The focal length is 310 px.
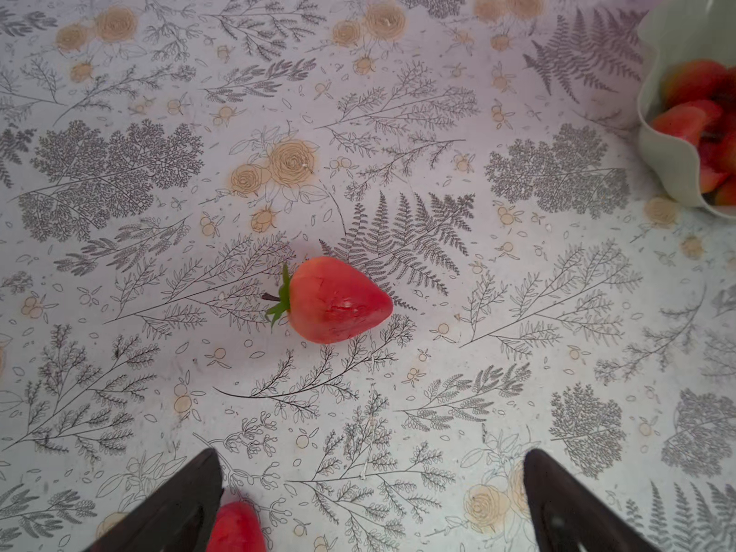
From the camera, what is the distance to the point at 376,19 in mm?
318

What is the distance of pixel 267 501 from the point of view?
0.216m

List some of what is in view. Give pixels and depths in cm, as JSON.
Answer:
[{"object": "mint-green fruit bowl", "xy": [658, 148], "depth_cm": 23.4}, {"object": "red strawberry", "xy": [336, 299], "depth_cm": 19.9}, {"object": "red fruit", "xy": [234, 526], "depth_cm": 19.5}]

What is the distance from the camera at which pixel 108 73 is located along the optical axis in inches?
11.78

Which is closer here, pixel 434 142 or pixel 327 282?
pixel 327 282

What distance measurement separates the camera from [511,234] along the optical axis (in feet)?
0.867

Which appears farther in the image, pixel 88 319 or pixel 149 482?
pixel 88 319

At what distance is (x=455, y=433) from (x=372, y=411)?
64mm

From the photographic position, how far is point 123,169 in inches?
10.89

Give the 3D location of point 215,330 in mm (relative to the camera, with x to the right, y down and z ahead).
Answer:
(-119, 40, 244)

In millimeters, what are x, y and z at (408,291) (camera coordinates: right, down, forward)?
(33, 13, 252)

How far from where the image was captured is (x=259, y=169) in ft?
0.911

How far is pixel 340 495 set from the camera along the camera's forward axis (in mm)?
217

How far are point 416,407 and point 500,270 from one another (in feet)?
0.412

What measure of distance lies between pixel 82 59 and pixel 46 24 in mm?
54

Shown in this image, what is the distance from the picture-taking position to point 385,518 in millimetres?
214

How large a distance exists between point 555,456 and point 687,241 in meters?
0.212

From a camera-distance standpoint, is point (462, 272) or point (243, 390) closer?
point (243, 390)
